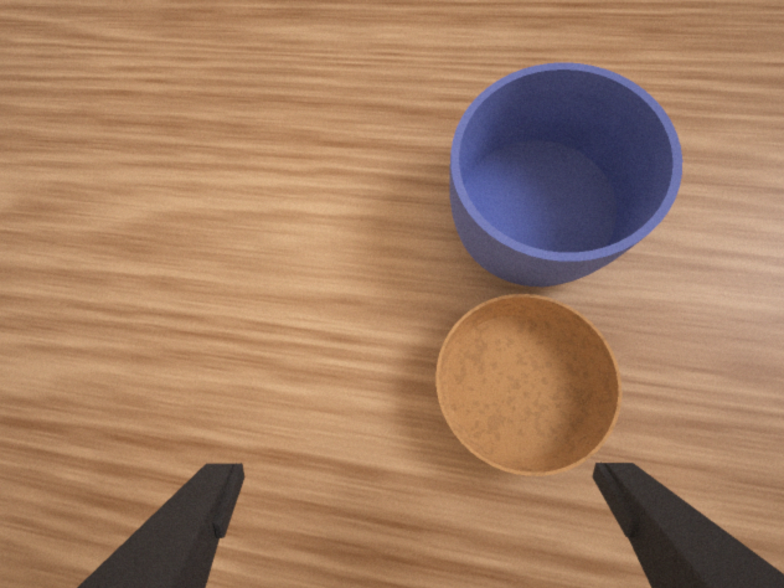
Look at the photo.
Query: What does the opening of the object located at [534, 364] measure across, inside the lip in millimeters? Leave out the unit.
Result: 59
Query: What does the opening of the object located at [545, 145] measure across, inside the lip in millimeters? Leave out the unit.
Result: 67
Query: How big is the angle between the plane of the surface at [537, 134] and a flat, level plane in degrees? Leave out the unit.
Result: 79
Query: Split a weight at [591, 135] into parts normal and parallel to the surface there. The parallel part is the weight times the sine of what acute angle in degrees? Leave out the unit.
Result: 84
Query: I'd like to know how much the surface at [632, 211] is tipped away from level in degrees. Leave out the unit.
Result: 84
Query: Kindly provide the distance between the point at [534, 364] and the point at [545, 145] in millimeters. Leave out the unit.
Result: 92
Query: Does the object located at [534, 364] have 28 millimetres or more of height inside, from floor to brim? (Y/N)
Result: N
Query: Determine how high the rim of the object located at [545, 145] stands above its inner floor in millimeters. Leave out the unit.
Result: 38
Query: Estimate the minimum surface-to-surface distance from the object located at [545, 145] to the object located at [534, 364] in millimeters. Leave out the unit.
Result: 6
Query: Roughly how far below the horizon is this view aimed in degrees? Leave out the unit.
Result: 75
